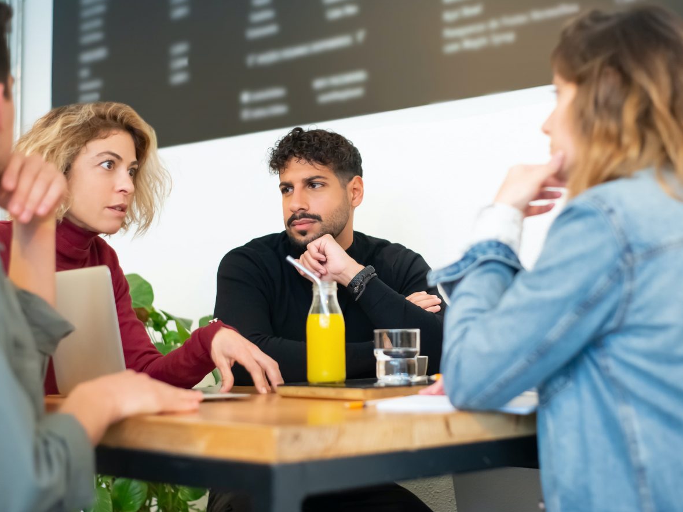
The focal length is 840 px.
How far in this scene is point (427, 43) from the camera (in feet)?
8.67

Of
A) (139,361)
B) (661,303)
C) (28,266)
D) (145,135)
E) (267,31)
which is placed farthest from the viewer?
(267,31)

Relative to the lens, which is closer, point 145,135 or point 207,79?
point 145,135

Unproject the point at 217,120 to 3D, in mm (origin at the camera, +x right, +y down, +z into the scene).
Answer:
(-483, -529, 3300)

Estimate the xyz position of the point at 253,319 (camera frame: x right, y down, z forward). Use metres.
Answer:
(-0.23, 0.16, 2.19)

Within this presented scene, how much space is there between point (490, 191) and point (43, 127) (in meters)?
1.26

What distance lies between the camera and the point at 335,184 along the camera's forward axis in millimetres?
2613

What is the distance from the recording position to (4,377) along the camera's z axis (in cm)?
81

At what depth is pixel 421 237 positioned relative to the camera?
270 cm

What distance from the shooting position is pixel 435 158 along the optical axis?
264 centimetres

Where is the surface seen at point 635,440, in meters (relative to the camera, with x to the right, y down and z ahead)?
(0.32, 0.20, 0.93)

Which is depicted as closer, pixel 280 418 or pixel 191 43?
pixel 280 418

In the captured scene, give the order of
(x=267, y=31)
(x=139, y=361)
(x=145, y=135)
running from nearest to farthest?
1. (x=139, y=361)
2. (x=145, y=135)
3. (x=267, y=31)

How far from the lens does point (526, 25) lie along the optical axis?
241 centimetres

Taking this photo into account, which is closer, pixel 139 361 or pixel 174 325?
pixel 139 361

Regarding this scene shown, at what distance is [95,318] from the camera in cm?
153

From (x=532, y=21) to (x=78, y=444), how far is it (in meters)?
1.93

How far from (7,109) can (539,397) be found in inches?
28.6

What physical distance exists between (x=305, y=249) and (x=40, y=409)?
1579mm

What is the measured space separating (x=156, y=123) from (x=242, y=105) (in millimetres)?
475

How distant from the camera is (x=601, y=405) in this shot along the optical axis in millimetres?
963

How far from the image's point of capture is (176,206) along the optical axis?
340 centimetres

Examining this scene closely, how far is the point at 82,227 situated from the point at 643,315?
149 centimetres
